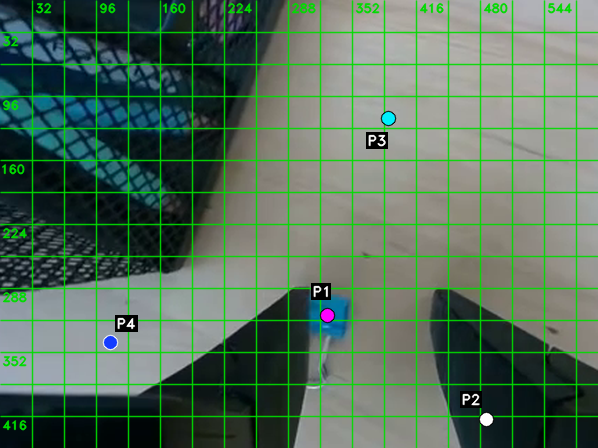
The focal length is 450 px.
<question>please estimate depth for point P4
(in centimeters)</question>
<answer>Around 13.8 cm.</answer>
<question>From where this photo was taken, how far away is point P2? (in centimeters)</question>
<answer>Around 7.6 cm.</answer>
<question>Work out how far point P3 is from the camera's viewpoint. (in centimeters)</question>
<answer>Estimated at 10.9 cm.</answer>
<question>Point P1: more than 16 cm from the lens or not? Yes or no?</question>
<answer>No.</answer>
